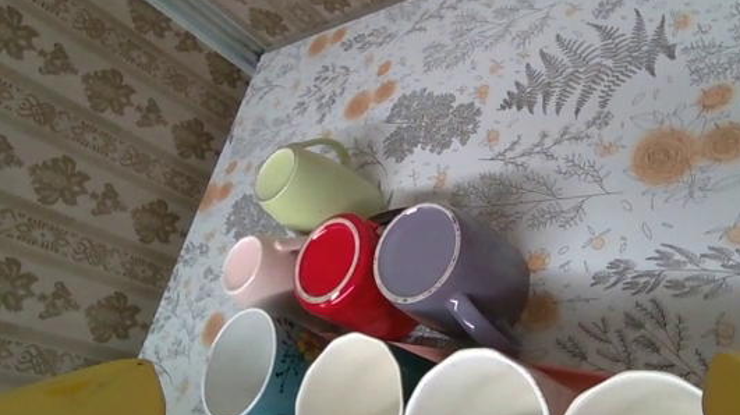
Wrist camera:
Relative to the pale green mug at <303, 188>, the purple mug at <442, 265> is on the right in the image.
The vertical direction in the picture that takes the red mug at <336, 290> to the pale green mug at <303, 188> is up.
Toward the pale green mug at <303, 188>, the purple mug at <442, 265> must move in the image in this vertical direction: up.
